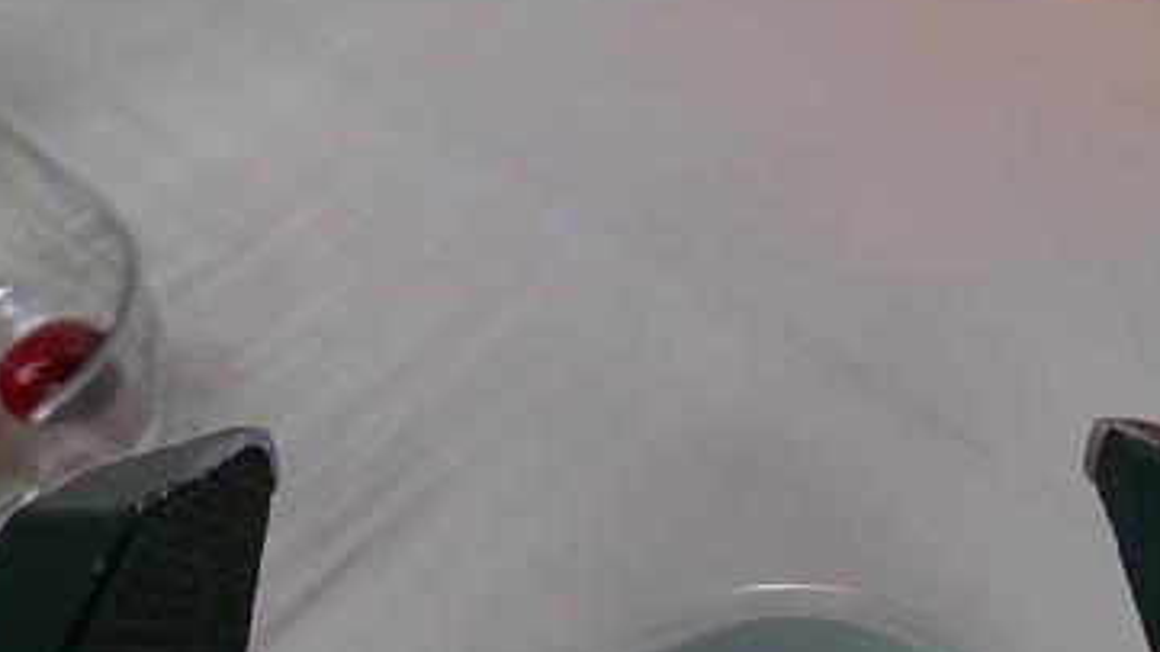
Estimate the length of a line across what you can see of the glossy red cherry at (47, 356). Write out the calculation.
Real size ~ 2.9 cm
Endpoints: (1, 403), (83, 321)
Size in the image = sqrt((83 - 1)**2 + (403 - 321)**2) = 116 px
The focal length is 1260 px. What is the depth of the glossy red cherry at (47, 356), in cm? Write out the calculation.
Depth = focal length * real size / size in the image = 1260 * 2.9 / 116 = 31.5 cm
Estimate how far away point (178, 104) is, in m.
0.42
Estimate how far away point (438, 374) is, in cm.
34.4
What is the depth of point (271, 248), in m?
0.38
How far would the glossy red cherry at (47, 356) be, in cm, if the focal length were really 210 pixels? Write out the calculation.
Depth = focal length * real size / size in the image = 210 * 2.9 / 116 = 5.2 cm
